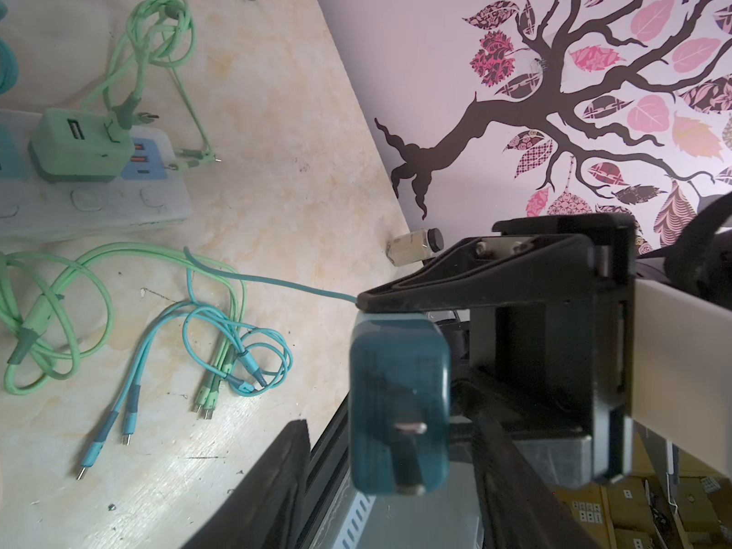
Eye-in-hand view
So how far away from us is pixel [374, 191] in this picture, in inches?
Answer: The camera is 25.4 inches from pixel [374, 191].
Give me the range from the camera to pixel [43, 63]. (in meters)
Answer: I'd estimate 0.254 meters.
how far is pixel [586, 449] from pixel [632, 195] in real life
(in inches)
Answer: Approximately 27.1 inches.
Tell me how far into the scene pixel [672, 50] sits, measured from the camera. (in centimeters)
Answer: 47.3 centimeters or so.
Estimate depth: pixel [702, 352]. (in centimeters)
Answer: Depth: 8.7 centimeters.
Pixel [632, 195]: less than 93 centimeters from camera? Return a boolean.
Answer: true
